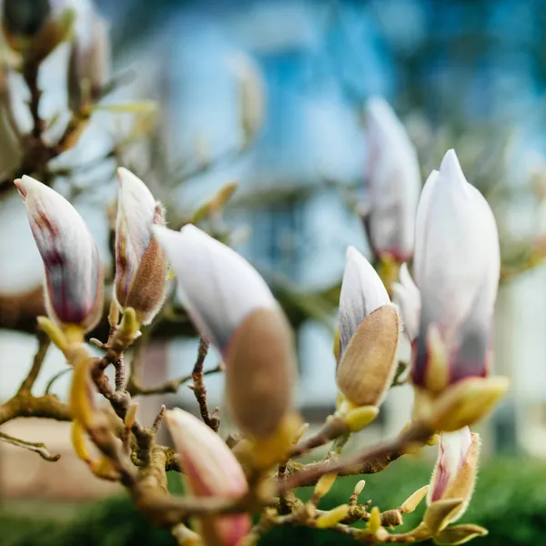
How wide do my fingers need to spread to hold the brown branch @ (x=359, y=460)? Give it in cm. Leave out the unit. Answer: 0.6
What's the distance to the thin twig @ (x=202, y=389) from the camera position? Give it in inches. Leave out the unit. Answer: 16.4
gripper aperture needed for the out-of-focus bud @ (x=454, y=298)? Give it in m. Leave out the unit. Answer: 0.028
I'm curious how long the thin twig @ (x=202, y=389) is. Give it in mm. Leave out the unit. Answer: 34
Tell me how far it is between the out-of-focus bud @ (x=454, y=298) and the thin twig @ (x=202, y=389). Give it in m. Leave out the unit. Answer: 0.108
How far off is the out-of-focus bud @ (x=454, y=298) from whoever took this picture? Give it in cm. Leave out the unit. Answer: 35.1
